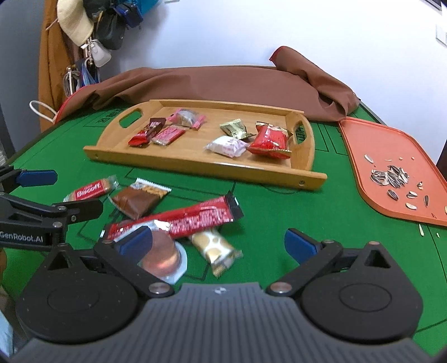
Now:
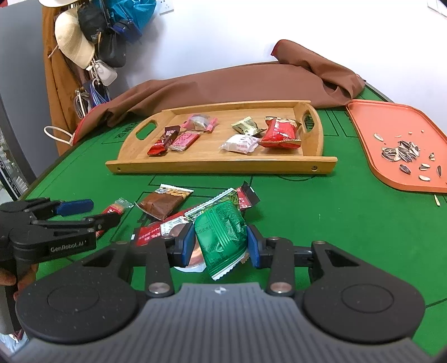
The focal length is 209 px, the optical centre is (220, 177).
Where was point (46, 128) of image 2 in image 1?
[32, 103]
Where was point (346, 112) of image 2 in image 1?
[338, 128]
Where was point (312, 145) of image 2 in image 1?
[302, 158]
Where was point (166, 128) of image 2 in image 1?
[151, 119]
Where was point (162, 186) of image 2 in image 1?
[138, 180]
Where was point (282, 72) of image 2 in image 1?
[278, 78]
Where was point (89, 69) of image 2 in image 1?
[84, 47]
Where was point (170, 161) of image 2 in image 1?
[151, 155]
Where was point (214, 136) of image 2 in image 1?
[200, 135]
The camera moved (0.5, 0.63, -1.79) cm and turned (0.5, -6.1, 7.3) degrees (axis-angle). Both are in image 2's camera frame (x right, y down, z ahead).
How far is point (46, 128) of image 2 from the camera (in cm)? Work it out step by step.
Match in image 1: (32, 103)
Lens distortion: too large to triangulate
Depth ≈ 77.0 cm
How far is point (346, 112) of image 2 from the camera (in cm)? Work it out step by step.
Match in image 1: (338, 128)
Lens distortion: too large to triangulate
Depth ≈ 42.6 cm
